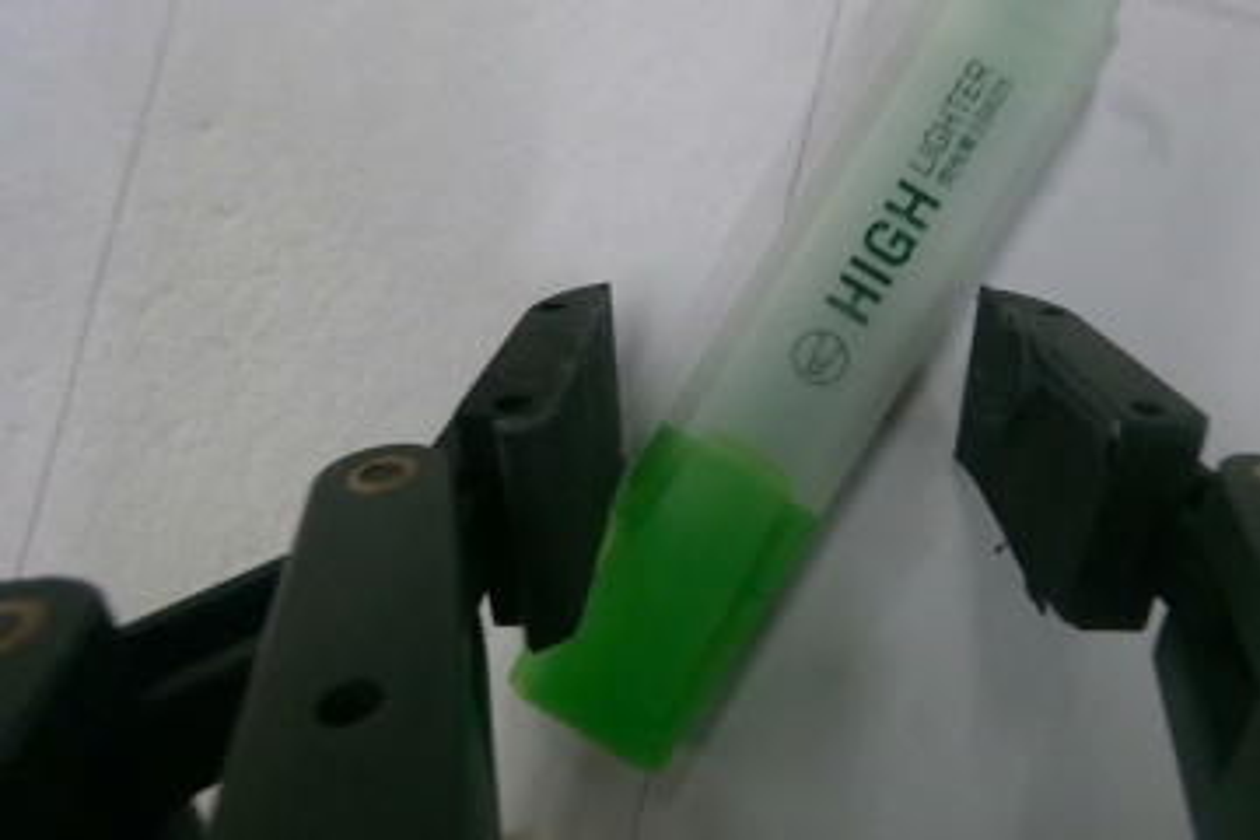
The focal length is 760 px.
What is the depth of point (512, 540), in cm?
7.2
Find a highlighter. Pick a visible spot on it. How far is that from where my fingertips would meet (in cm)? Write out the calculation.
Where the fingertips would meet: at (775, 387), depth ≈ 10.8 cm
Highlighter: at (974, 96), depth ≈ 9.6 cm
Forward = object depth - fingertip depth = 9.6 - 10.8 = -1.2 cm
Right of the fingertips ≈ 2.5 cm
Down from the fingertips ≈ -3.6 cm
Distance = √(forward² + right² + down²) = √((-1.2)² + 2.5² + (-3.6)²) = 4.5 cm
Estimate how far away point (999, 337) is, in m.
0.09
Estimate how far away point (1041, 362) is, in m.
0.08
